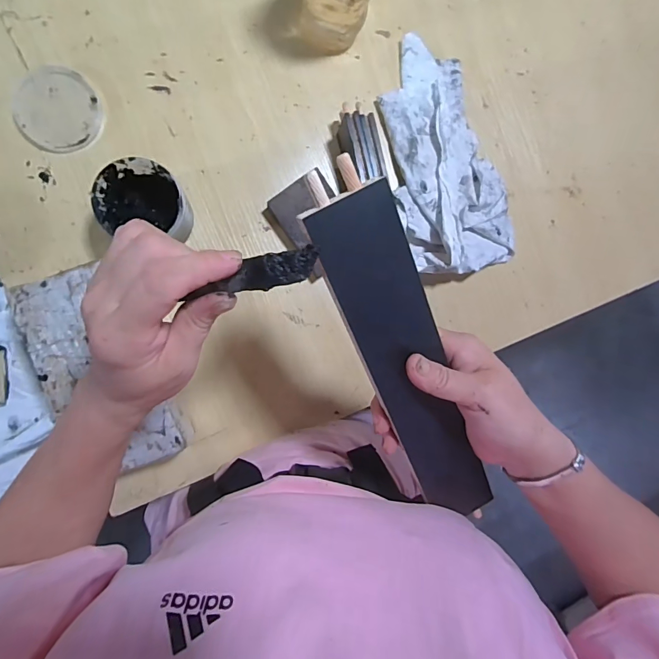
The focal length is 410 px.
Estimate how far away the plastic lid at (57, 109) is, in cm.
43.8
